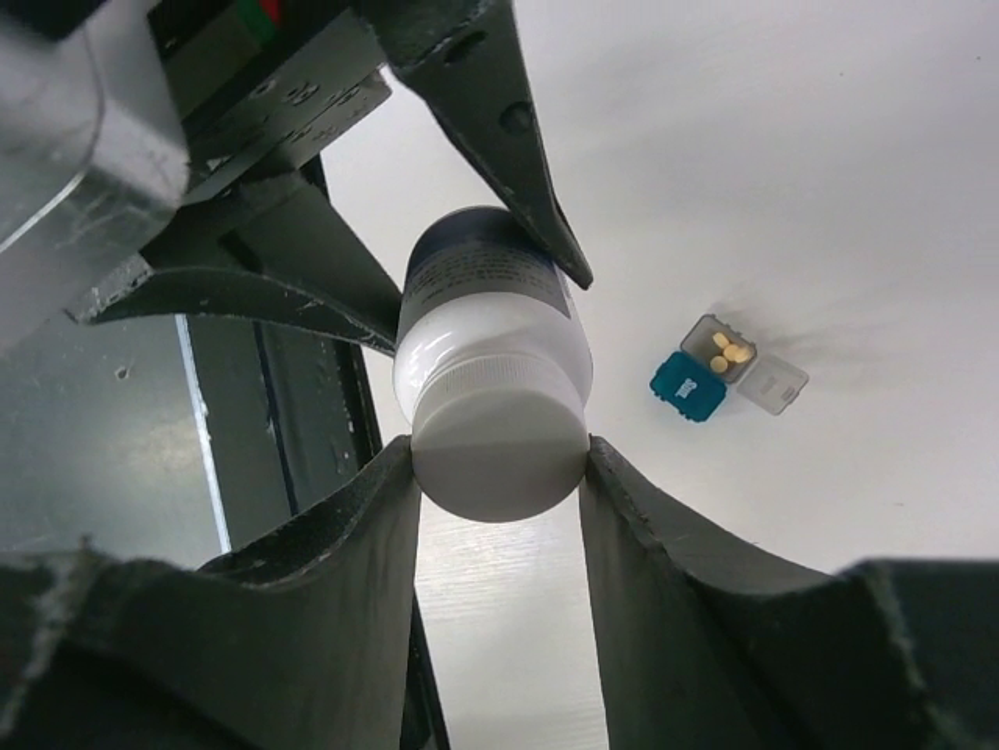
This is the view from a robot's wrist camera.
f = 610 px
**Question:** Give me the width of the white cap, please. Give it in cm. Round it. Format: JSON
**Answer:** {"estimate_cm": 4}

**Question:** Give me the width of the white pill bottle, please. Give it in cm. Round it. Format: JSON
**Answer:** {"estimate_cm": 5}

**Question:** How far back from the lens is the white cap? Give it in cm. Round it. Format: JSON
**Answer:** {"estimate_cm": 13}

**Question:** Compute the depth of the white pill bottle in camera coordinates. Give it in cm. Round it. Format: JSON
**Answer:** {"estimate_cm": 13}

